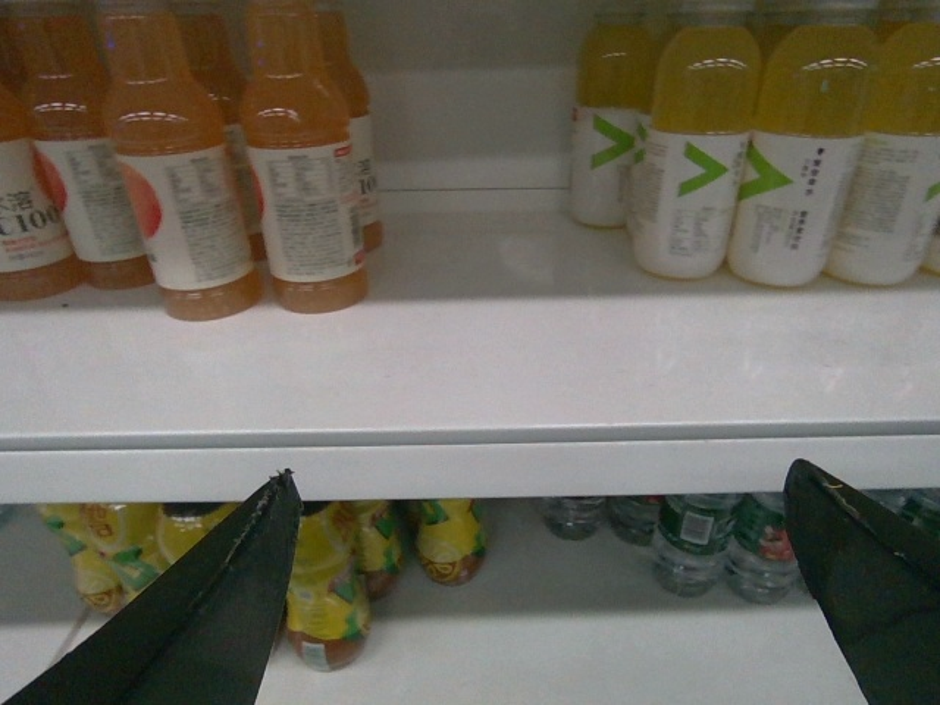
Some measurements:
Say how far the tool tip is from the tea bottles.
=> 32.9 centimeters
